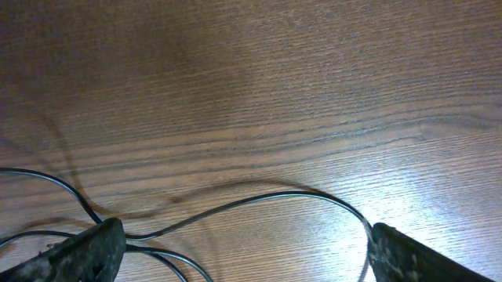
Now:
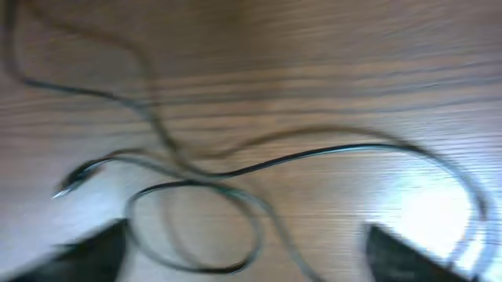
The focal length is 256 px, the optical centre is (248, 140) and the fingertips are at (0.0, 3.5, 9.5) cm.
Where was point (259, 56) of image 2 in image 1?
[172, 124]
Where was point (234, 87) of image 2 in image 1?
[153, 151]
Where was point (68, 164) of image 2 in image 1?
out of view
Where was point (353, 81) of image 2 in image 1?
[254, 140]
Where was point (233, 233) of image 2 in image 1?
out of view
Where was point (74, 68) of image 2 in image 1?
out of view
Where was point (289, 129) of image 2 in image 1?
[208, 186]
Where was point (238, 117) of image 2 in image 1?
[159, 179]
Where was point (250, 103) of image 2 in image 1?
[169, 165]
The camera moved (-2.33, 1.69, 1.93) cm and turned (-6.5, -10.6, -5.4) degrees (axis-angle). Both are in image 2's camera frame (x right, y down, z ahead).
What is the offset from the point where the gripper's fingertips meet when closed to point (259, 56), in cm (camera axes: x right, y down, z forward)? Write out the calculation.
Same point in image 1: (172, 124)
Lens distortion: small
Without the rotation = (172, 124) rotated by (6.5, 10.6, 5.4) degrees = (224, 91)
Shift in x = 224 - 259 = -35 px
Pixels from centre = 224 - 248 = -24 px
Depth = (focal length * move right - pixels from centre * move ahead) / shift = (256 * (-2.33) - (-24) * 1.93) / (-35) = (-596.48 - (-46.32)) / (-35) = -550.16 / (-35) = 15.7 cm
Right of the camera = (x - centre x) * depth / focal length = (259 - 248) * 15.7 / 256 = 0.7 cm
Down from the camera = (y - centre y) * depth / focal length = (56 - 140) * 15.7 / 256 = -5.2 cm
Offset = (right, down, depth) - fingertips = (0.7, -5.2, 15.7) - (0.0, 3.5, 9.5) = (0.7, -8.7, 6.2) cm
Between the fingers? no
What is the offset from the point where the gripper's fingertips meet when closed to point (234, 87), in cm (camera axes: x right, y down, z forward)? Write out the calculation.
Same point in image 1: (153, 151)
Lens distortion: small
Without the rotation = (153, 151) rotated by (6.5, 10.6, 5.4) degrees = (204, 116)
Shift in x = 204 - 234 = -30 px
Pixels from centre = 204 - 248 = -44 px
Depth = (focal length * move right - pixels from centre * move ahead) / shift = (256 * (-2.33) - (-44) * 1.93) / (-30) = (-596.48 - (-84.92)) / (-30) = -511.56 / (-30) = 17.1 cm
Right of the camera = (x - centre x) * depth / focal length = (234 - 248) * 17.1 / 256 = -0.9 cm
Down from the camera = (y - centre y) * depth / focal length = (87 - 140) * 17.1 / 256 = -3.5 cm
Offset = (right, down, depth) - fingertips = (-0.9, -3.5, 17.1) - (0.0, 3.5, 9.5) = (-0.9, -7.0, 7.6) cm
Between the fingers? no
